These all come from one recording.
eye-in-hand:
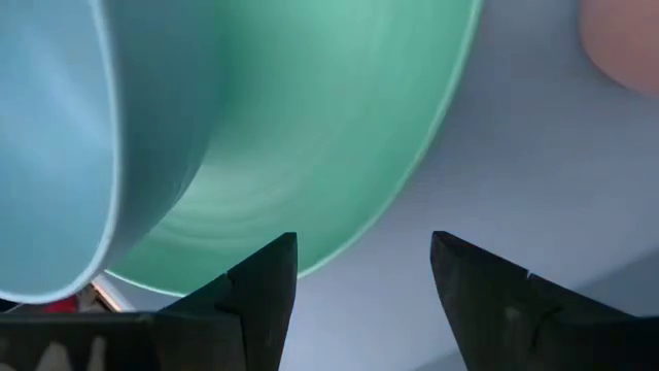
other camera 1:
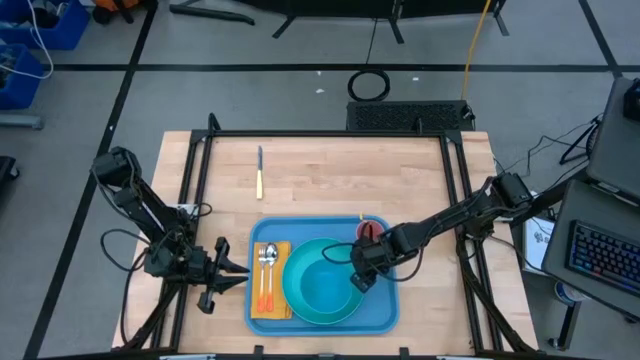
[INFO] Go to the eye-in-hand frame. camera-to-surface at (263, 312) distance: 7.0 cm
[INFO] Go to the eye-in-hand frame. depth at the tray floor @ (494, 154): 12.1 cm
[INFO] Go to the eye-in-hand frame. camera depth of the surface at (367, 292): 16.2 cm
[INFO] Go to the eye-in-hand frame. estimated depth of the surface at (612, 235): 11.5 cm
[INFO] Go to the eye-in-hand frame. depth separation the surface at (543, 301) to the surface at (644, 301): 5.8 cm
